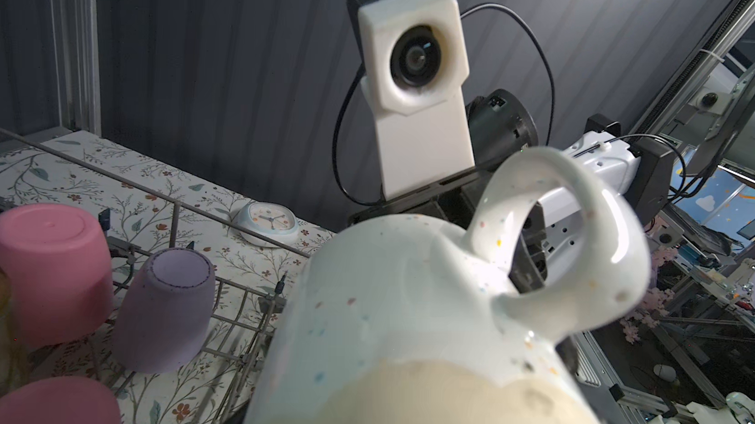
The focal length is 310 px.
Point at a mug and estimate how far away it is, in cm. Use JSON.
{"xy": [58, 232], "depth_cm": 25.3}
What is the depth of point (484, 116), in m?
0.222
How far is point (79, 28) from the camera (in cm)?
51.0
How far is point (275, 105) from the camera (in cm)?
59.6
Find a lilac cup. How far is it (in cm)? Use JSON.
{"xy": [161, 325], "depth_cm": 27.5}
